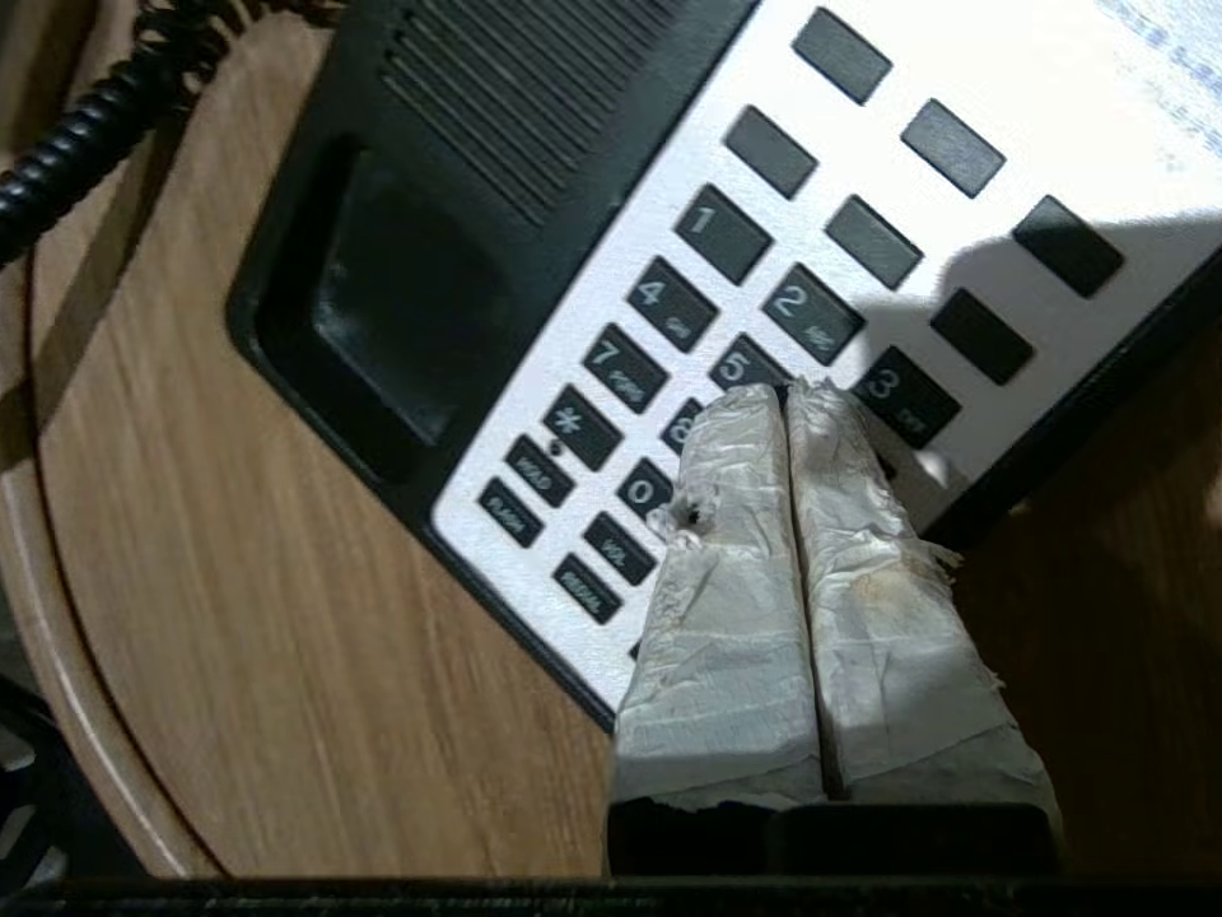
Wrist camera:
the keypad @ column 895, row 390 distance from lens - 13.4 cm.
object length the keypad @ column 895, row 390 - 1.5 cm.
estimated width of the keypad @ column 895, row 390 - 1.0 cm.
